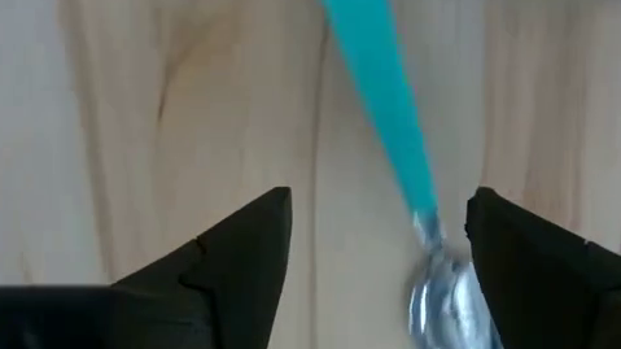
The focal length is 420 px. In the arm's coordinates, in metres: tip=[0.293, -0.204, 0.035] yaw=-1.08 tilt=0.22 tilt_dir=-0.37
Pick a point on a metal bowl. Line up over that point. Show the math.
Metal bowl: at (445, 301)
Spot straight below the gripper: (349, 164)
Error right in the image ≈ 0.034 m
Error up in the image ≈ -0.050 m
Image right, in the arm's axes = (cos(yaw), sin(yaw)) = (cos(-1.08), sin(-1.08)) = (0.471, -0.882)
Image up, in the arm's axes = (-sin(yaw), cos(yaw)) = (0.882, 0.471)
Move = error right · image right + error up · image up = 0.034 · (0.471, -0.882) + (-0.050) · (0.882, 0.471) = (-0.028, -0.054) m
Target = tip + move = (0.293, -0.204) + (-0.028, -0.054) = (0.265, -0.258) m
Distance to move = √((-0.028)² + (-0.054)²) = 0.061 m
Lined up before the move (within 0.02 m)? 0.061 ≥ 0.02, so no
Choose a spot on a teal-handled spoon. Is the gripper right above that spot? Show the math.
Teal-handled spoon: at (374, 94)
Spot straight below the gripper: (349, 164)
Error right in the image ≈ 0.008 m
Error up in the image ≈ 0.025 m
Image right, in the arm's axes = (cos(yaw), sin(yaw)) = (cos(-1.08), sin(-1.08)) = (0.471, -0.882)
Image up, in the arm's axes = (-sin(yaw), cos(yaw)) = (0.882, 0.471)
Move = error right · image right + error up · image up = 0.008 · (0.471, -0.882) + 0.025 · (0.882, 0.471) = (0.026, 0.005) m
Target = tip + move = (0.293, -0.204) + (0.026, 0.005) = (0.319, -0.199) m
Distance to move = √(0.026² + 0.005²) = 0.026 m
Lined up (within 0.02 m)? 0.026 ≥ 0.02, so no
